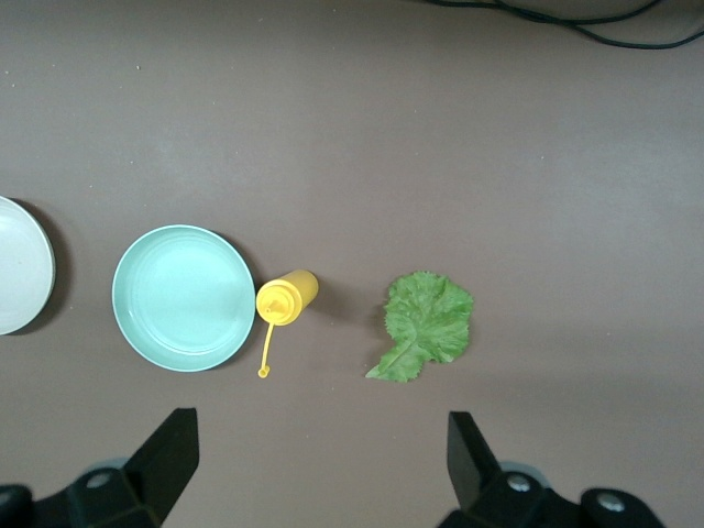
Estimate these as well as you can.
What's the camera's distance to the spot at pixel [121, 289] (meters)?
0.573 meters
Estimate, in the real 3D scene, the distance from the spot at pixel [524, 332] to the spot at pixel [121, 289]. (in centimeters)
54.2 centimeters
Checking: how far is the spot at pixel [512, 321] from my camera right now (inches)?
22.0 inches
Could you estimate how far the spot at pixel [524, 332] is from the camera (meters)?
0.559 meters
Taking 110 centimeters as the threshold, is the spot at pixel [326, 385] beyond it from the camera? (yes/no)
no
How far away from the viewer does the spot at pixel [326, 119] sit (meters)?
0.554 meters
